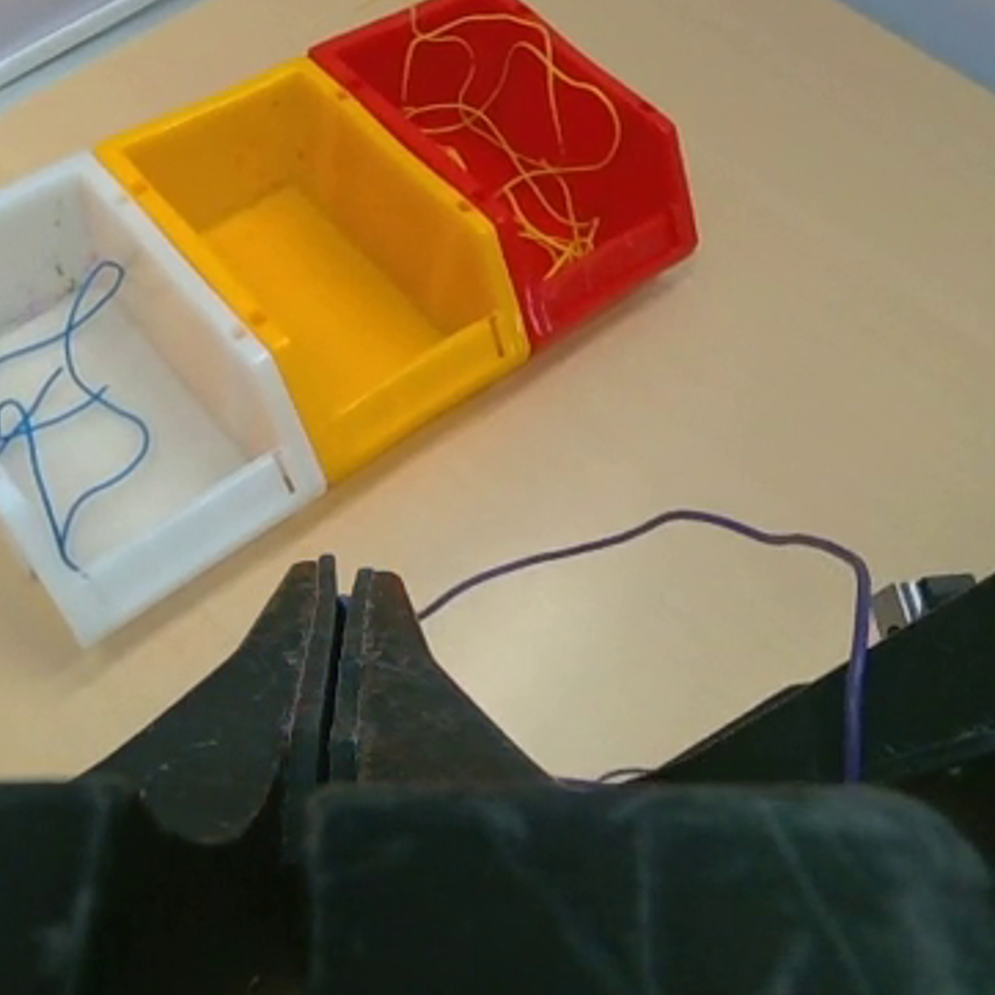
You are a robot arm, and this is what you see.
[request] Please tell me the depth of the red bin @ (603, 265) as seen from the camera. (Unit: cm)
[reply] 52.0 cm, roughly.
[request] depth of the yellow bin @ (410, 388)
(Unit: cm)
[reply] Looks like 47.3 cm.
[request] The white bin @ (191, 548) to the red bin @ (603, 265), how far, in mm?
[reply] roughly 242 mm
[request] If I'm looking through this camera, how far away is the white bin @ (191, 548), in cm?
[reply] That's 43.0 cm.
